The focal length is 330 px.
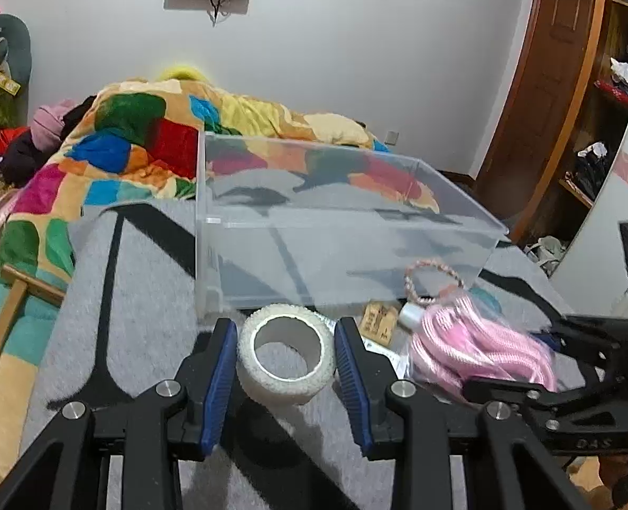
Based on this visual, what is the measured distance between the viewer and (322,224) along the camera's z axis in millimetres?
190

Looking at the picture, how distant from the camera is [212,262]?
18.2 cm

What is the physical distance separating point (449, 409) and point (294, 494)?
0.329ft

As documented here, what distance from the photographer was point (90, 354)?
15.3cm

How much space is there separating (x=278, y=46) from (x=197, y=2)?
0.493 meters

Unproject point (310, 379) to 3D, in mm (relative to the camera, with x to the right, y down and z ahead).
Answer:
(-1, 44, 109)

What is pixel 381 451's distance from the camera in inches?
2.62

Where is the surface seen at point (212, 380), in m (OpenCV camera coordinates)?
(-0.027, 0.035, 0.082)

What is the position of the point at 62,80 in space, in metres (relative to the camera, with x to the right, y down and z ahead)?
(-1.273, -0.903, 1.110)

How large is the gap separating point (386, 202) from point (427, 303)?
177 mm

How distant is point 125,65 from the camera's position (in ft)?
4.020

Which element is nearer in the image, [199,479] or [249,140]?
[199,479]

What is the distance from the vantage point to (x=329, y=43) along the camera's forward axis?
4.939ft

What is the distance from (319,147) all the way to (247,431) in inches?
10.57

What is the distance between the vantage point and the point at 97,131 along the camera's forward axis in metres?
0.542

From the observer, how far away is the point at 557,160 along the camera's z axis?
110.7 centimetres

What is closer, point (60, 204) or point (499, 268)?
point (499, 268)

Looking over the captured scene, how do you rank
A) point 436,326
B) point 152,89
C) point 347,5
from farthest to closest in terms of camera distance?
1. point 347,5
2. point 152,89
3. point 436,326

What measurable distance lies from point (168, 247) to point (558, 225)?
1905 millimetres

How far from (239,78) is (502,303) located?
165.9cm

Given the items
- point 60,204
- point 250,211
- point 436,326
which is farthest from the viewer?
point 60,204

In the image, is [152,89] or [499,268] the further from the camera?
[152,89]

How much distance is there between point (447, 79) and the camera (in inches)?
72.62
